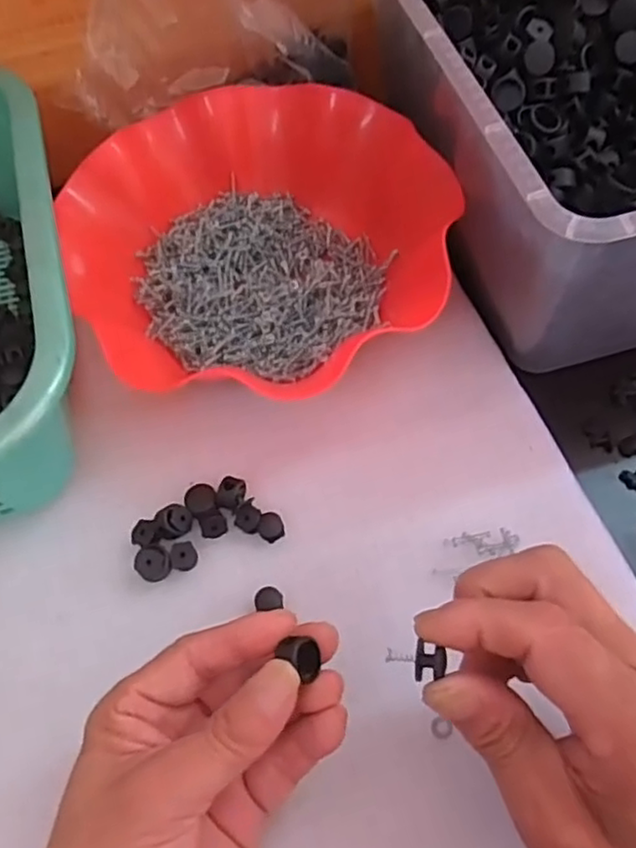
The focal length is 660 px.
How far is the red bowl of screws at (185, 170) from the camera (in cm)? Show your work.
Endpoints: (56, 208), (464, 208)
Real size ≈ 23.8 cm
Size in pixels = 464 − 56 = 408 px
Distance = focal length × real size / size in pixels = 660 × 23.8 / 408 = 38.5 cm
